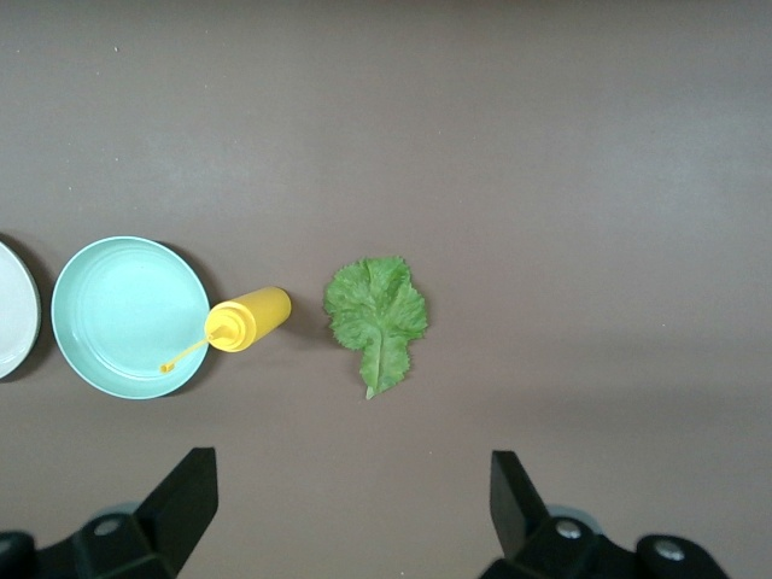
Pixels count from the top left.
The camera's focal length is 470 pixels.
Which direction, left or right, is a sideways-moving arm going if it passes over the yellow bottle at (239, 320) before the leaf?
A. left B. right
Answer: B. right
If the image were cropped to keep only x >= width / 2, would the yellow bottle at (239, 320) be cut out?
A. yes B. no
Answer: A. yes
